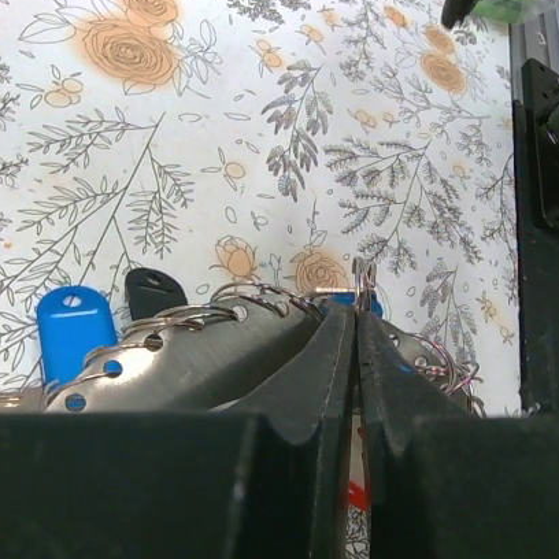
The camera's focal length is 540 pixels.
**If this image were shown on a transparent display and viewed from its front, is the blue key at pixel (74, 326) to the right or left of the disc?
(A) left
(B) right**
A

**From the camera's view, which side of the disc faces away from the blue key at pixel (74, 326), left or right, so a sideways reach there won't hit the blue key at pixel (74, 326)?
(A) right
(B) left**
A

